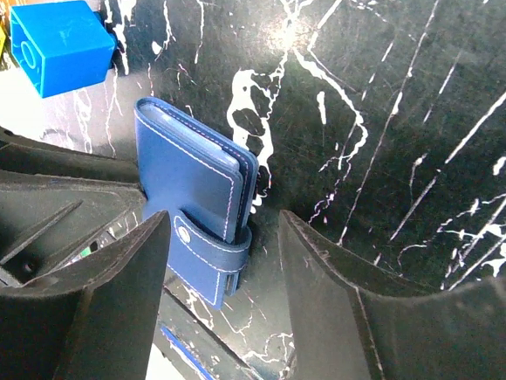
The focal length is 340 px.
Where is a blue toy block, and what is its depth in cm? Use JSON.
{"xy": [63, 47], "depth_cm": 16.3}
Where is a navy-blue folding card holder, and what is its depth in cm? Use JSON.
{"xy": [196, 175], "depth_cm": 15.9}
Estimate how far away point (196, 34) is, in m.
0.143
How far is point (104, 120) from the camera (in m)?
0.237
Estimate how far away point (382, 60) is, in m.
0.097
